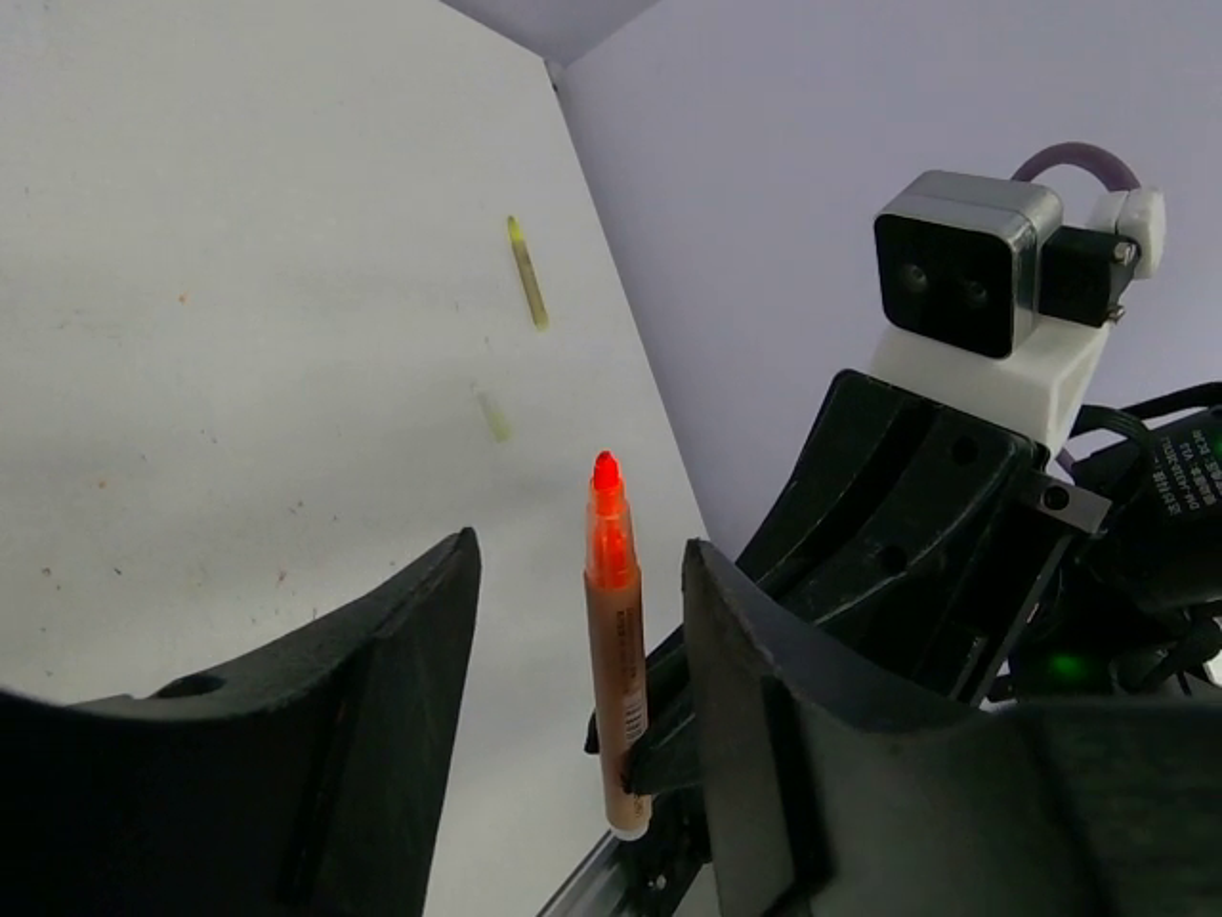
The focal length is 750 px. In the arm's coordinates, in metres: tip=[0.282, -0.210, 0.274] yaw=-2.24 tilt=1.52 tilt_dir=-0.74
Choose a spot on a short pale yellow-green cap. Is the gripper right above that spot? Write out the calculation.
Short pale yellow-green cap: at (493, 413)
Spot straight below the gripper: (28, 735)
Gap right in the picture ≈ 0.203 m
Gap up in the picture ≈ 0.280 m
Picture right, in the arm's axes = (cos(yaw), sin(yaw)) = (cos(-2.24), sin(-2.24)) = (-0.620, -0.784)
Picture up, in the arm's axes = (-sin(yaw), cos(yaw)) = (0.784, -0.620)
Move = gap right · picture right + gap up · picture up = 0.203 · (-0.620, -0.784) + 0.280 · (0.784, -0.620) = (0.094, -0.333) m
Target = tip + move = (0.282, -0.210) + (0.094, -0.333) = (0.376, -0.543) m
Length of the move = √(0.094² + (-0.333)²) = 0.346 m
Lined up (within 0.02 m)? 0.346 ≥ 0.02, so no
